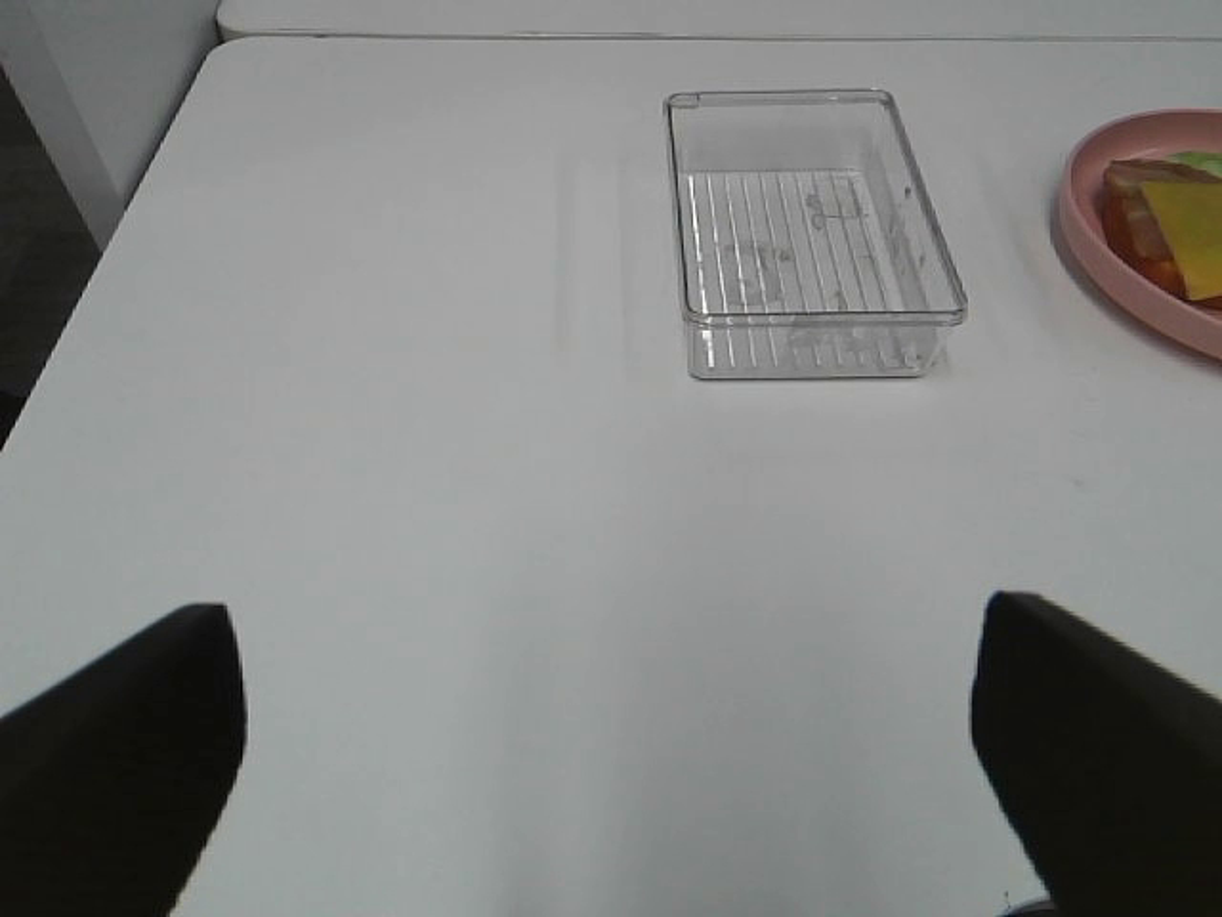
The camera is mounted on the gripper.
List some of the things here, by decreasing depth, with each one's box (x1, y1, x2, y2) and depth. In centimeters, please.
pink plate: [1058, 109, 1222, 359]; 57.6 cm
clear plastic basket: [664, 90, 966, 378]; 54.6 cm

